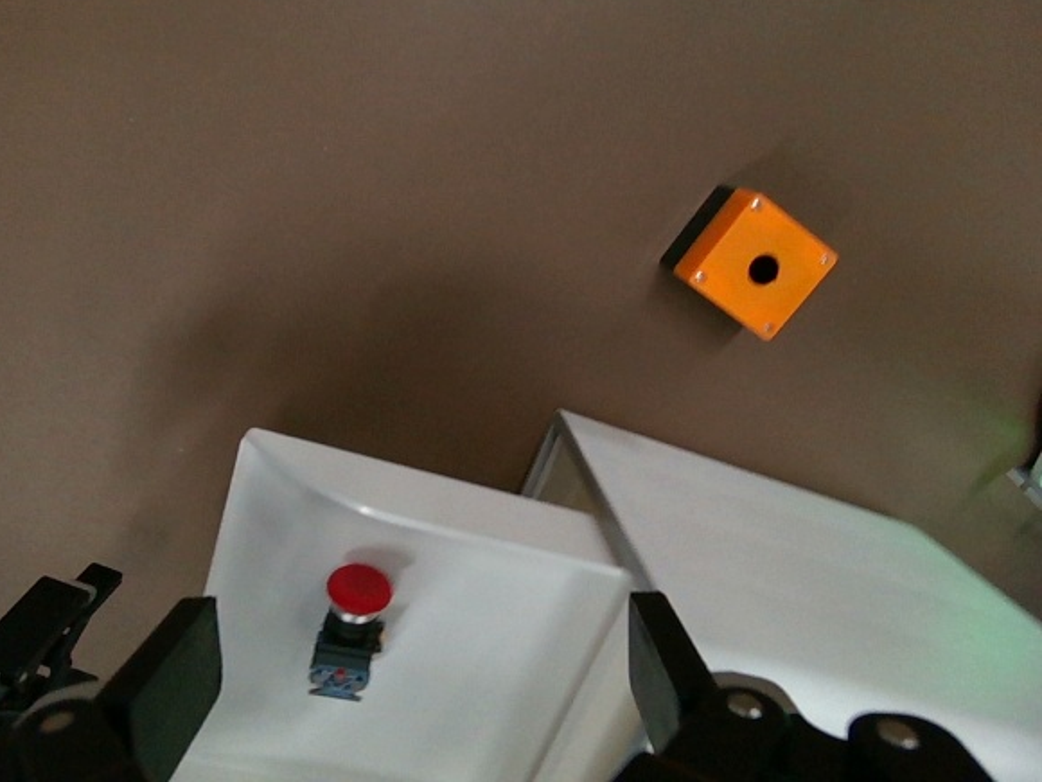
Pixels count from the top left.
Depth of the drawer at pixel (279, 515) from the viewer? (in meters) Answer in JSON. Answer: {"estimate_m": 0.405}
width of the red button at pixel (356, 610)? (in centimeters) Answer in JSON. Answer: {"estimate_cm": 3.8}
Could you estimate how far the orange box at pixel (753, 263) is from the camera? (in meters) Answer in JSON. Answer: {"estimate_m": 0.480}
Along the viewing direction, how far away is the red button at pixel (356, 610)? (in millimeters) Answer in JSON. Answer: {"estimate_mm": 400}
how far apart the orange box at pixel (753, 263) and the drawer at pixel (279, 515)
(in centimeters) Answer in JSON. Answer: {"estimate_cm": 35.3}
